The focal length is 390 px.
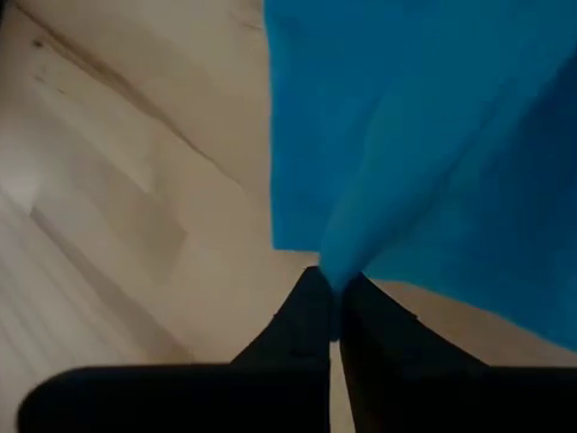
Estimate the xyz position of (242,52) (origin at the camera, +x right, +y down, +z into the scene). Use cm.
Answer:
(-2.5, -9.1, 21.7)

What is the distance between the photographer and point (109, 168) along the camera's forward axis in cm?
27.7

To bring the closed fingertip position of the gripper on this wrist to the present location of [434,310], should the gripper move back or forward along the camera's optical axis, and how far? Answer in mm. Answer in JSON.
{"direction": "forward", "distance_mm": 63}

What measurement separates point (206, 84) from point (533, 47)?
167 mm

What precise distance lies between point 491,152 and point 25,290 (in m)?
0.368

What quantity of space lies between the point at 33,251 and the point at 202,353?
0.615 ft

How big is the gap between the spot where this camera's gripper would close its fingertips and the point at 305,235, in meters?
0.094

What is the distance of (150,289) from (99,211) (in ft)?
0.235

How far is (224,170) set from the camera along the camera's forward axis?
228 millimetres

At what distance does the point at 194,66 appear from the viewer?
0.234 meters

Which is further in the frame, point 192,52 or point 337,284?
point 192,52

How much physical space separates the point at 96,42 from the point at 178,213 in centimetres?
13.8

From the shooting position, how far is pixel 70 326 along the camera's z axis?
311 mm

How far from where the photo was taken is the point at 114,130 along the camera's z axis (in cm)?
27.2

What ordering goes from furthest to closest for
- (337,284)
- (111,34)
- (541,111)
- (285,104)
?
(111,34)
(285,104)
(541,111)
(337,284)

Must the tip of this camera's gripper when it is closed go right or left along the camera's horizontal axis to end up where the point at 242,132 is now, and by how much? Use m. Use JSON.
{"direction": "left", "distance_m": 0.042}

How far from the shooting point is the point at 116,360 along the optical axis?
0.937 feet

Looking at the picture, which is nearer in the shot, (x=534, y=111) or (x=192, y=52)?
(x=534, y=111)

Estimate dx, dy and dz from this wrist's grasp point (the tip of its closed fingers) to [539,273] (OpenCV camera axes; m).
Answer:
(0.084, 0.003, 0.041)

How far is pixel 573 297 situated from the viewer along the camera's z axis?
14.3 cm

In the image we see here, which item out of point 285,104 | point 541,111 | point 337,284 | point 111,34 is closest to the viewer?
point 337,284

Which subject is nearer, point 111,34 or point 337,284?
point 337,284

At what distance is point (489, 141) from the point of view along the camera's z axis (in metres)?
0.153

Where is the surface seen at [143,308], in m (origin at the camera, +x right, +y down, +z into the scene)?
(-0.098, 0.063, 0.269)

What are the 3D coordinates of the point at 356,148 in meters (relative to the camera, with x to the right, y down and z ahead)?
(0.033, -0.033, 0.186)

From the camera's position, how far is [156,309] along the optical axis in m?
0.262

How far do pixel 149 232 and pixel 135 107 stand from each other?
0.271 feet
